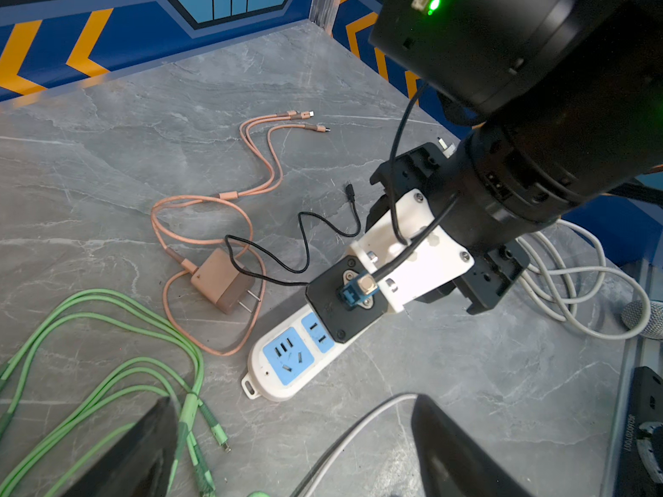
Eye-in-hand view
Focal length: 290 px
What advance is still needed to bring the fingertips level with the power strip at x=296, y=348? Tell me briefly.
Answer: About 12.1 centimetres along the axis.
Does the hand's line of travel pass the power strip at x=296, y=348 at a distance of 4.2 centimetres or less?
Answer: no
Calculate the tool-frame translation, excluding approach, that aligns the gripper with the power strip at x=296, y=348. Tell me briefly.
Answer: Move the gripper 0.1 centimetres left and 9.4 centimetres down.
